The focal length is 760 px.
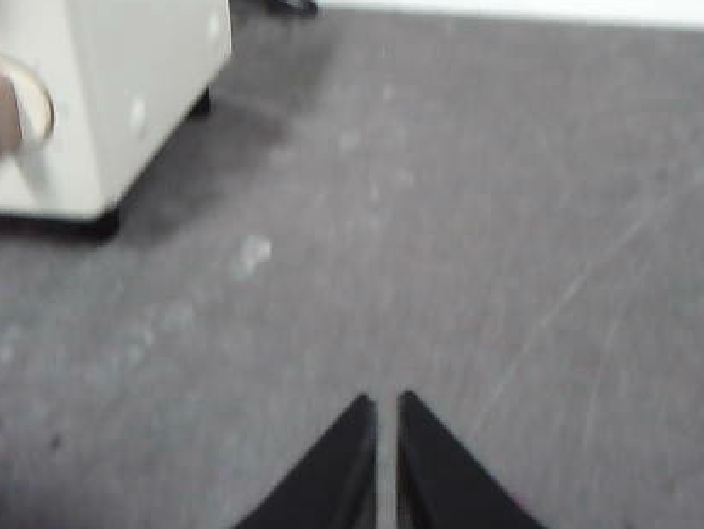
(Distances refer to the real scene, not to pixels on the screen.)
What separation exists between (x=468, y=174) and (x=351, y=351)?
0.167 metres

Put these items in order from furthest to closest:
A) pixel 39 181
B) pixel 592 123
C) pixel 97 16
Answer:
pixel 592 123 → pixel 39 181 → pixel 97 16

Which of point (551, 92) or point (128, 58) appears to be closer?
point (128, 58)

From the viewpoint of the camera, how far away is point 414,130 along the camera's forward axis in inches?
19.08

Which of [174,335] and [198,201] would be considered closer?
[174,335]

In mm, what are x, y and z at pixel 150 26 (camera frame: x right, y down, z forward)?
(-95, -113, 364)

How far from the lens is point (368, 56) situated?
587 mm

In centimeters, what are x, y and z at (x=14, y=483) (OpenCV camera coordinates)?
(-11.0, 7.2, 26.0)

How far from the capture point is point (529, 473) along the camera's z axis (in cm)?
26.5

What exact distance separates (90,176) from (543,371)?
20.5 cm

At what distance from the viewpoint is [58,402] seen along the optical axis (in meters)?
0.290

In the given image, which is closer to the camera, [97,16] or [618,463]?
[618,463]

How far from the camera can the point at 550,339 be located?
0.321m

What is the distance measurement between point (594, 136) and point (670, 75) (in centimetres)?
13.6

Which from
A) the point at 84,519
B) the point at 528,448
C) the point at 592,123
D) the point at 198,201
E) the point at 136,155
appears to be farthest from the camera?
the point at 592,123

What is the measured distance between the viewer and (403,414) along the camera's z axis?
0.114m

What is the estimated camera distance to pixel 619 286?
13.87 inches

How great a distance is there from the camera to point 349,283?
1.155 ft

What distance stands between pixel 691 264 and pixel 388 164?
0.571ft

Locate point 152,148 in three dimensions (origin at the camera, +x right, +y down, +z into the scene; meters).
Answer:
(-0.099, -0.058, 0.383)

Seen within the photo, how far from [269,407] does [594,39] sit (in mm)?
480

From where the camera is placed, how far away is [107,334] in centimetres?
32.1

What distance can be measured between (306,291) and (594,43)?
0.409 metres
